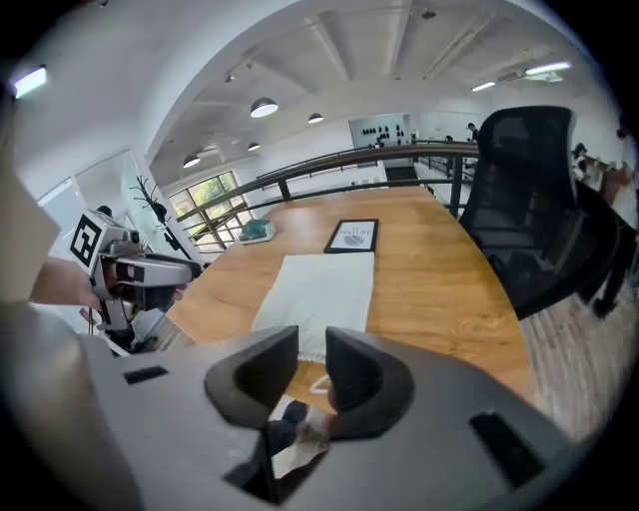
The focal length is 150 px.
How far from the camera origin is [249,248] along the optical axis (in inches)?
25.19

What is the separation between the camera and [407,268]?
32.6 centimetres

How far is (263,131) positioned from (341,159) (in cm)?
657.5

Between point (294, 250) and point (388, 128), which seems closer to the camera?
point (294, 250)

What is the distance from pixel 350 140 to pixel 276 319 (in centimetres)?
679.9

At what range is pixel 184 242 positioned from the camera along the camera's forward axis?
1.874m

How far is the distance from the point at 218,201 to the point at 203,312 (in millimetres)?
1530

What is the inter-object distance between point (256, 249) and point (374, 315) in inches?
20.47

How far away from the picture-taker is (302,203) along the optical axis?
959 mm

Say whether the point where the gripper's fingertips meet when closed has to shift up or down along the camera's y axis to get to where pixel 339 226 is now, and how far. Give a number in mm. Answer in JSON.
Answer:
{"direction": "up", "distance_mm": 163}

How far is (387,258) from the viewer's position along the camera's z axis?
37.1 cm

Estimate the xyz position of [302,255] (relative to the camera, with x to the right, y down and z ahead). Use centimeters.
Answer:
(-3.2, -0.1, 49.1)

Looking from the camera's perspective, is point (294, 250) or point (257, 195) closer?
point (294, 250)

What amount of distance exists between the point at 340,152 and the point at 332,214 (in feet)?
20.580

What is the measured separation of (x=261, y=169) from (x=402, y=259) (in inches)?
312.35

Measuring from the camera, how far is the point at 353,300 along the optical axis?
0.287 m

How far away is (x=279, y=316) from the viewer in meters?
0.302

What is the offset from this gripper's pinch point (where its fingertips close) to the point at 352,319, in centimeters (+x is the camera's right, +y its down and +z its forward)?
(8.1, 6.3, 14.8)

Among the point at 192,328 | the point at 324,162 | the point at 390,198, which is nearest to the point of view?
the point at 192,328

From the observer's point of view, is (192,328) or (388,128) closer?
(192,328)

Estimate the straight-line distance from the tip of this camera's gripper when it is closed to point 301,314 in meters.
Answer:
0.200

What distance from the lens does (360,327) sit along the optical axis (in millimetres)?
237

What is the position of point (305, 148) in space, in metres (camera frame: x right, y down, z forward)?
(-0.278, -4.505, 5.565)

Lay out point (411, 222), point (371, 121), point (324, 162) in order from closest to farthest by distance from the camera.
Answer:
point (411, 222)
point (324, 162)
point (371, 121)

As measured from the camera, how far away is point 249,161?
248.07 inches

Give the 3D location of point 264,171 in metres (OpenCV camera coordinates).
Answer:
(-2.301, -4.084, 6.592)

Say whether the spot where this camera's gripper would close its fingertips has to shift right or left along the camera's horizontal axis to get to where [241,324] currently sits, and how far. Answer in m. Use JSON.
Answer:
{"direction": "left", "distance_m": 0.165}
